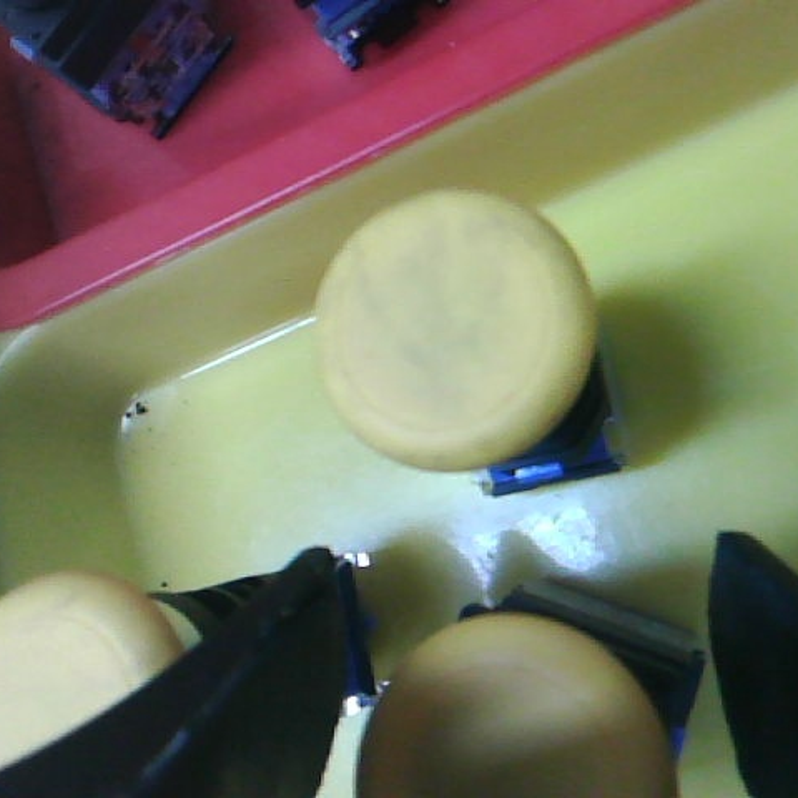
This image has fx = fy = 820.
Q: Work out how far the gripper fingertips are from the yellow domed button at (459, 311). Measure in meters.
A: ~0.044 meters
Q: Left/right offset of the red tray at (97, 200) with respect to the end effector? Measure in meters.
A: 0.113 meters left
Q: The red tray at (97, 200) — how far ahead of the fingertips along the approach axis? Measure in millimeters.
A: ~118 millimeters
